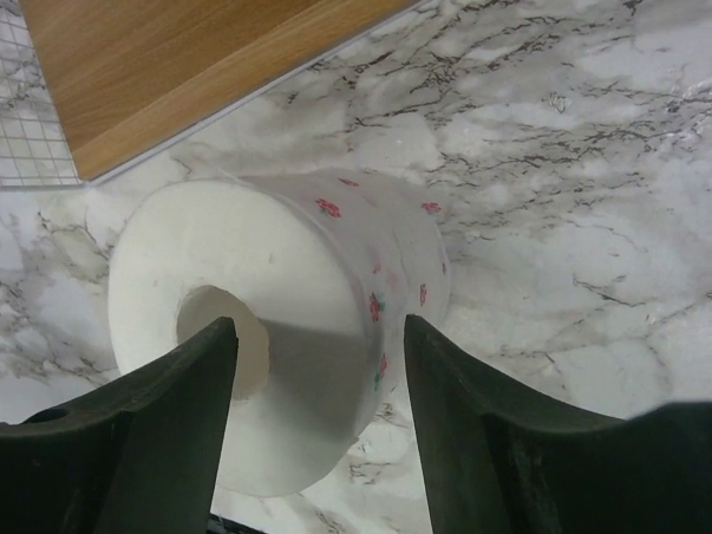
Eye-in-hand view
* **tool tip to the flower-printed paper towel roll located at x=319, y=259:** 0.03 m
